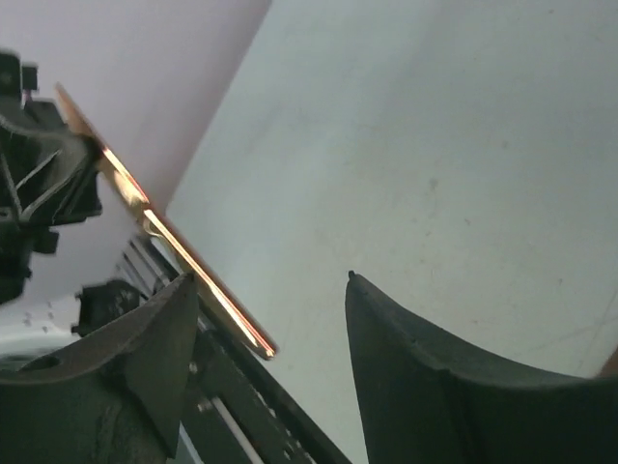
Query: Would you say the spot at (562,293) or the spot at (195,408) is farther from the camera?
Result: The spot at (195,408).
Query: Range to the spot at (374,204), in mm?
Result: 456 millimetres.
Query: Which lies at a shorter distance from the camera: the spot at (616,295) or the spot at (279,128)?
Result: The spot at (616,295).
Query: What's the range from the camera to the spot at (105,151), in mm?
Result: 240 millimetres.
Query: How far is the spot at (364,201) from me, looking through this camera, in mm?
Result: 467 millimetres.
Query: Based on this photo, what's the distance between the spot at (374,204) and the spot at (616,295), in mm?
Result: 224 millimetres.
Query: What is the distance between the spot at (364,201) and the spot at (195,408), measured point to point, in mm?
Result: 348 millimetres.
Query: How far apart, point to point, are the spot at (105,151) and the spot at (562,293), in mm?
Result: 329 millimetres.
